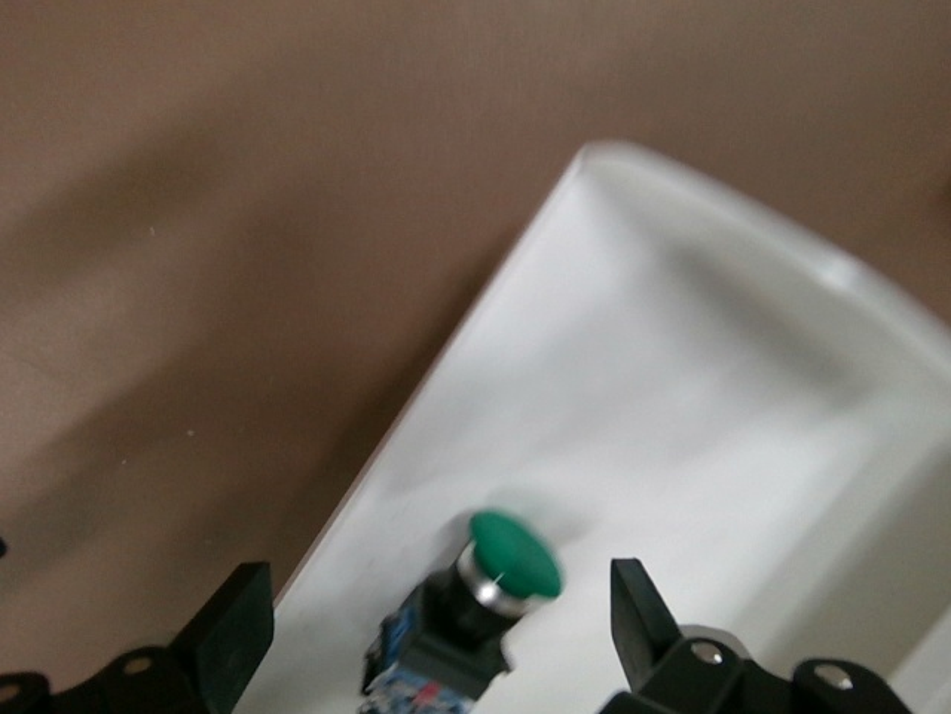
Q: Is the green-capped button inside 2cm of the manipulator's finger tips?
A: No.
